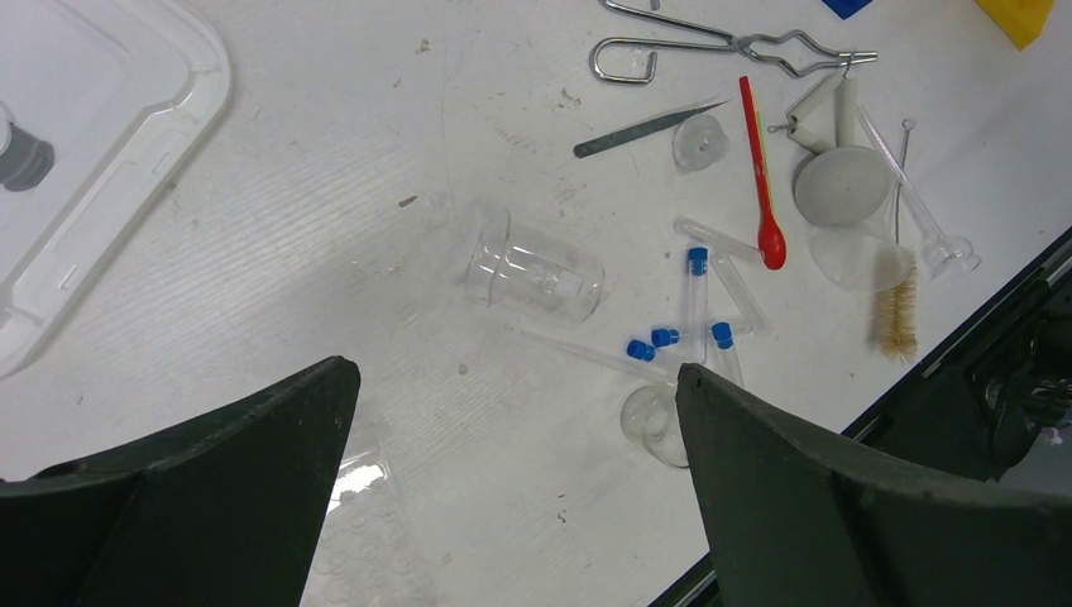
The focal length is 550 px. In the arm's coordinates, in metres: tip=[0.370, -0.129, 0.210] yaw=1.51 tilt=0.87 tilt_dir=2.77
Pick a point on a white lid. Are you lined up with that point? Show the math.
White lid: pixel (113, 63)
Where the gripper would land if it went straight down: (417, 316)
Offset right in the picture ~ -0.151 m
Offset up in the picture ~ 0.132 m
Picture right, in the arm's axes = (cos(yaw), sin(yaw)) = (cos(1.51), sin(1.51)) = (0.061, 0.998)
Picture up, in the arm's axes = (-sin(yaw), cos(yaw)) = (-0.998, 0.061)
Move = offset right * picture right + offset up * picture up = -0.151 * (0.061, 0.998) + 0.132 * (-0.998, 0.061) = (-0.141, -0.143) m
Goal = tip + move = (0.370, -0.129) + (-0.141, -0.143) = (0.229, -0.272) m
Distance to move = sqrt((-0.141)**2 + (-0.143)**2) = 0.201 m
Lined up (within 0.02 m)? 0.201 >= 0.02, so no
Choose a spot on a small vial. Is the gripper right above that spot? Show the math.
Small vial: pixel (723, 334)
Where the gripper would land if it went straight down: (417, 316)
Offset right in the picture ~ 0.213 m
Offset up in the picture ~ -0.016 m
Picture right, in the arm's axes = (cos(yaw), sin(yaw)) = (cos(1.51), sin(1.51)) = (0.061, 0.998)
Picture up, in the arm's axes = (-sin(yaw), cos(yaw)) = (-0.998, 0.061)
Move = offset right * picture right + offset up * picture up = 0.213 * (0.061, 0.998) + (-0.016) * (-0.998, 0.061) = (0.029, 0.212) m
Goal = tip + move = (0.370, -0.129) + (0.029, 0.212) = (0.399, 0.083) m
Distance to move = sqrt(0.029**2 + 0.212**2) = 0.214 m
Lined up (within 0.02 m)? 0.214 >= 0.02, so no
